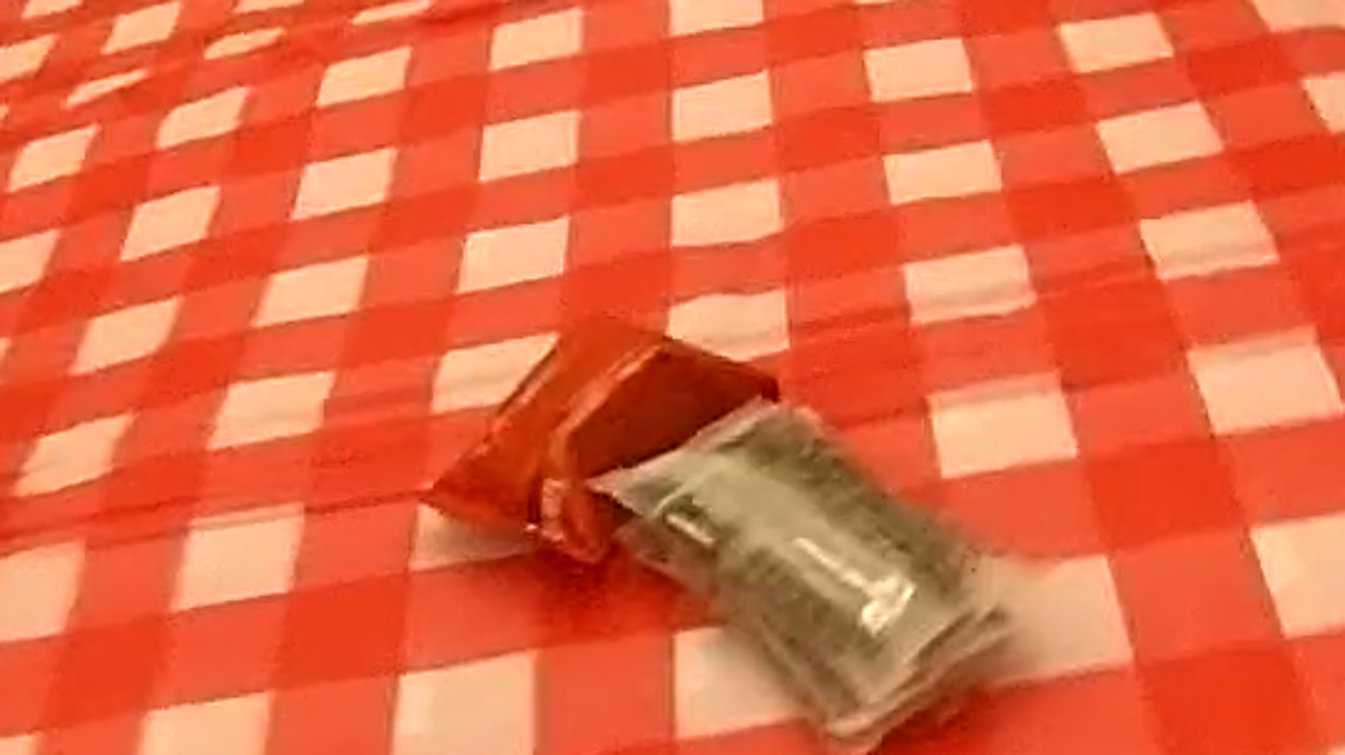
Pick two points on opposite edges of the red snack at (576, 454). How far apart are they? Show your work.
Real size: about 5.3 cm
Edge pixels: (501, 526), (692, 344)
Apparent size = sqrt((692 - 501)^2 + (526 - 344)^2) = 264 px
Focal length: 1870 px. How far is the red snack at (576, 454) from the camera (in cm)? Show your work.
Depth = focal length * real size / apparent size = 1870 * 5.3 / 264 = 37.5 cm
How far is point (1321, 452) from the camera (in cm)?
36.4
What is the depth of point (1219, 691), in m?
0.32
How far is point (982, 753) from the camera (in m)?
0.32
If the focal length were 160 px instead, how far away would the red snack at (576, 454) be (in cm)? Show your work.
Depth = focal length * real size / apparent size = 160 * 5.3 / 264 = 3.2 cm
